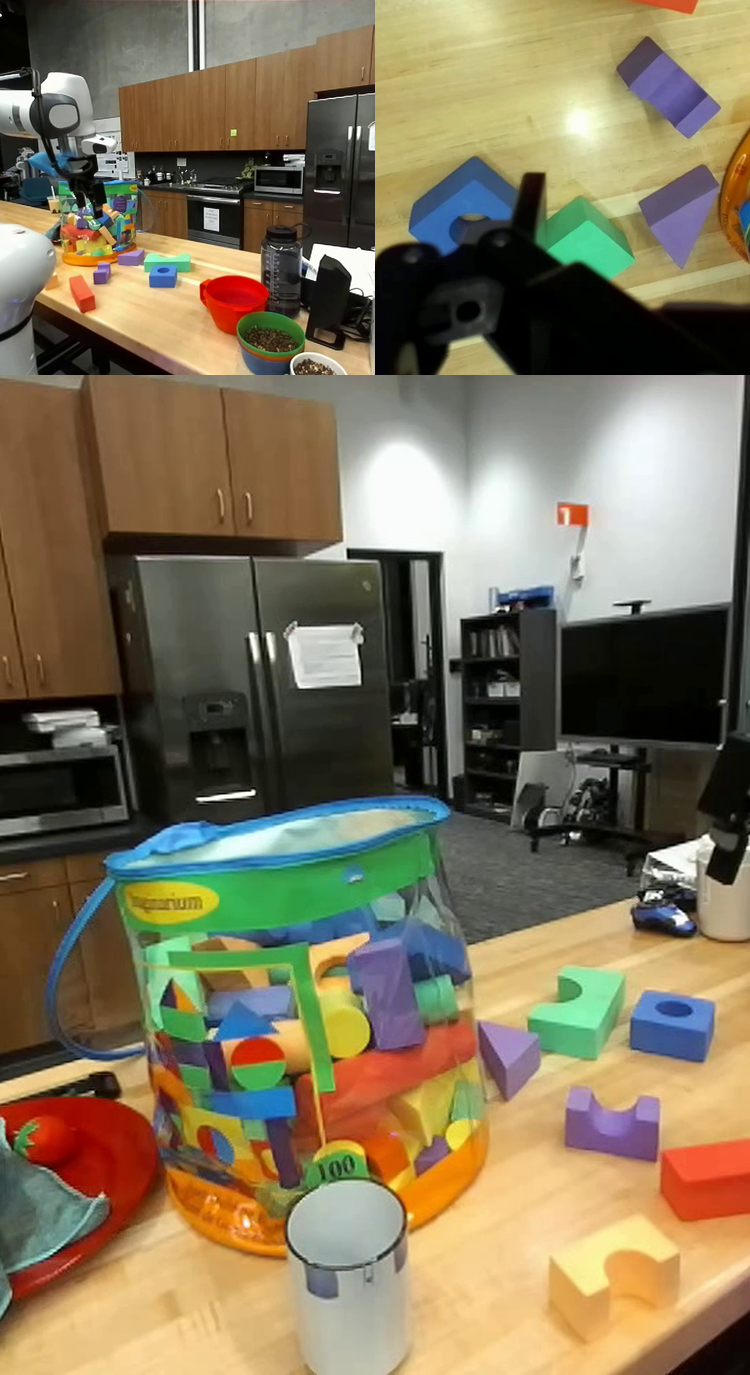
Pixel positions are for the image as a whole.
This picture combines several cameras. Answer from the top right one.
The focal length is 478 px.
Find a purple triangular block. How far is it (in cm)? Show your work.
Location: (679, 212)
Opposite edges: (655, 238), (713, 203)
Apparent span = sqrt((713 - 655)**2 + (238 - 203)**2) = 68 px
Physical span ~ 6.2 cm
Distance = focal length * physical span / apparent span = 478 * 6.2 / 68 = 43.6 cm
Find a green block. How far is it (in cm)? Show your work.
Location: (589, 241)
Opposite edges: (555, 213), (618, 274)
Apparent span = sqrt((618 - 555)**2 + (274 - 213)**2) = 88 px
Physical span ~ 8.3 cm
Distance = focal length * physical span / apparent span = 478 * 8.3 / 88 = 45.1 cm
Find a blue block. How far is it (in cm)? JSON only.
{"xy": [453, 195], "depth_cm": 38.0}
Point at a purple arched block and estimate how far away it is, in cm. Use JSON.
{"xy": [669, 89], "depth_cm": 38.6}
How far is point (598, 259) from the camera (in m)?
0.440
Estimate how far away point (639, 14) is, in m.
0.373
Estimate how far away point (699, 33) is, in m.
0.391
